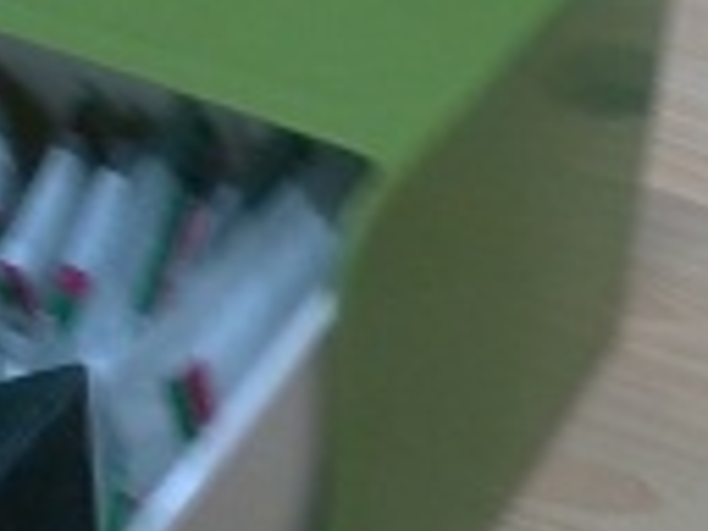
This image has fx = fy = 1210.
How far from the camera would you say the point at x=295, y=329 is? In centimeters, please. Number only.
16
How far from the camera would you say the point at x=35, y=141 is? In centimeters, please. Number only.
24
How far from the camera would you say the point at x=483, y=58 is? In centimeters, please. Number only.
18
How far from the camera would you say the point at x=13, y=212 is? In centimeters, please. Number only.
22
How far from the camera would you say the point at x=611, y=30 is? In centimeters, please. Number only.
22
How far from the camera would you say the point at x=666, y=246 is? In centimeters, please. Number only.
35
